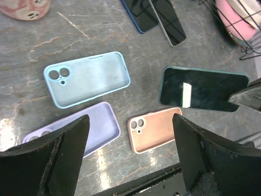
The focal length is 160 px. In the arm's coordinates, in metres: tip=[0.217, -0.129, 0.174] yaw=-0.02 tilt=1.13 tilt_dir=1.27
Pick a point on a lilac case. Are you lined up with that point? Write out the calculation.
Lilac case: pixel (101, 125)
Spot straight below the gripper: (86, 122)
Gap right in the image: about 0.027 m
Gap up in the image: about -0.006 m
Image right, in the arm's axes = (cos(yaw), sin(yaw)) = (cos(-0.02), sin(-0.02)) = (1.000, -0.020)
Image up, in the arm's axes = (-sin(yaw), cos(yaw)) = (0.020, 1.000)
Move = gap right * image right + gap up * image up = 0.027 * (1.000, -0.020) + (-0.006) * (0.020, 1.000) = (0.027, -0.007) m
New position = tip + move = (0.217, -0.129) + (0.027, -0.007) = (0.244, -0.136) m
Distance to move = sqrt(0.027^2 + (-0.007)^2) = 0.028 m
Lined up (within 0.02 m)? 0.028 >= 0.02, so no
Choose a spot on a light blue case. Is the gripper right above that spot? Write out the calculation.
Light blue case: pixel (87, 78)
Spot straight below the gripper: (86, 122)
Gap right in the image: about -0.003 m
Gap up in the image: about 0.080 m
Image right, in the arm's axes = (cos(yaw), sin(yaw)) = (cos(-0.02), sin(-0.02)) = (1.000, -0.020)
Image up, in the arm's axes = (-sin(yaw), cos(yaw)) = (0.020, 1.000)
Move = gap right * image right + gap up * image up = -0.003 * (1.000, -0.020) + 0.080 * (0.020, 1.000) = (-0.001, 0.080) m
New position = tip + move = (0.217, -0.129) + (-0.001, 0.080) = (0.216, -0.049) m
Distance to move = sqrt((-0.001)^2 + 0.080^2) = 0.080 m
Lined up (within 0.02 m)? 0.080 >= 0.02, so no
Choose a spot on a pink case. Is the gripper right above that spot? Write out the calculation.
Pink case: pixel (157, 128)
Spot straight below the gripper: (86, 122)
Gap right in the image: about 0.160 m
Gap up in the image: about -0.013 m
Image right, in the arm's axes = (cos(yaw), sin(yaw)) = (cos(-0.02), sin(-0.02)) = (1.000, -0.020)
Image up, in the arm's axes = (-sin(yaw), cos(yaw)) = (0.020, 1.000)
Move = gap right * image right + gap up * image up = 0.160 * (1.000, -0.020) + (-0.013) * (0.020, 1.000) = (0.160, -0.016) m
New position = tip + move = (0.217, -0.129) + (0.160, -0.016) = (0.377, -0.145) m
Distance to move = sqrt(0.160^2 + (-0.016)^2) = 0.161 m
Lined up (within 0.02 m)? 0.161 >= 0.02, so no
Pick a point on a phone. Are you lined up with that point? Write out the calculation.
Phone: pixel (202, 88)
Spot straight below the gripper: (86, 122)
Gap right in the image: about 0.158 m
Gap up in the image: about 0.055 m
Image right, in the arm's axes = (cos(yaw), sin(yaw)) = (cos(-0.02), sin(-0.02)) = (1.000, -0.020)
Image up, in the arm's axes = (-sin(yaw), cos(yaw)) = (0.020, 1.000)
Move = gap right * image right + gap up * image up = 0.158 * (1.000, -0.020) + 0.055 * (0.020, 1.000) = (0.159, 0.052) m
New position = tip + move = (0.217, -0.129) + (0.159, 0.052) = (0.376, -0.077) m
Distance to move = sqrt(0.159^2 + 0.052^2) = 0.167 m
Lined up (within 0.02 m)? 0.167 >= 0.02, so no
